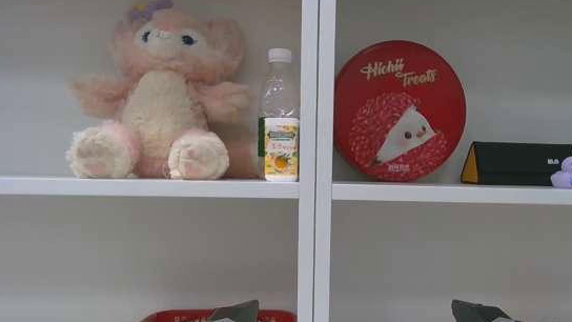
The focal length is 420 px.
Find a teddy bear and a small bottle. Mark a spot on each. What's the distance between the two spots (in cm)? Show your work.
Teddy bear: at (178, 60), depth ≈ 58.0 cm
Small bottle: at (278, 109), depth ≈ 55.8 cm
Offset across the image ≈ 16.2 cm
Depth offset = 58.0 - 55.8 = 2.2 cm
Distance = √(offset across the image² + depth offset²) = √(16.2² + 2.2²) = 16.3 cm
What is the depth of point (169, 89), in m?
0.58
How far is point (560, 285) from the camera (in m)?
0.77
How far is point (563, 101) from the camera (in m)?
0.73
